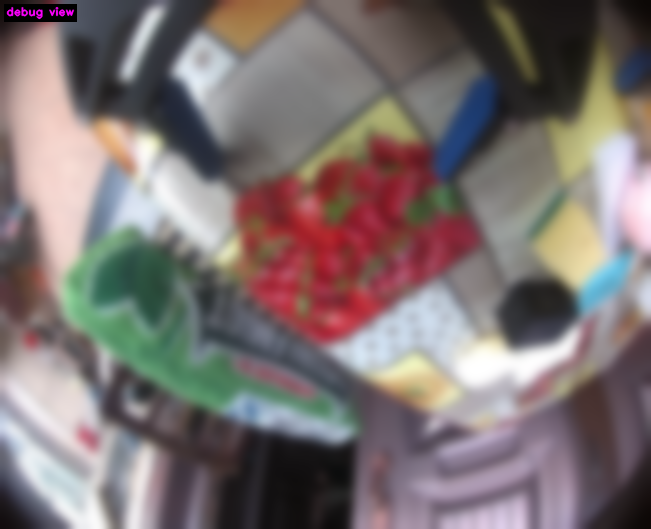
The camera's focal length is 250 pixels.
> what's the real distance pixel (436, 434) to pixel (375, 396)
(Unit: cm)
47.6 cm.
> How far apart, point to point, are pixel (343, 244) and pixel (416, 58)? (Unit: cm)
9.7 cm.
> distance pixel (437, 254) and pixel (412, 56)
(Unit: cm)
10.2 cm.
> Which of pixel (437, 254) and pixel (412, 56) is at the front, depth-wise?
Pixel (412, 56).
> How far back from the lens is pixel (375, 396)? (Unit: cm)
118.6 cm.
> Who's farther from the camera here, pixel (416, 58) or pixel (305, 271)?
Pixel (305, 271).
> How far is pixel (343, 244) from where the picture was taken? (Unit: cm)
13.0 cm.
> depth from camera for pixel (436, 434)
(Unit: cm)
74.8 cm.
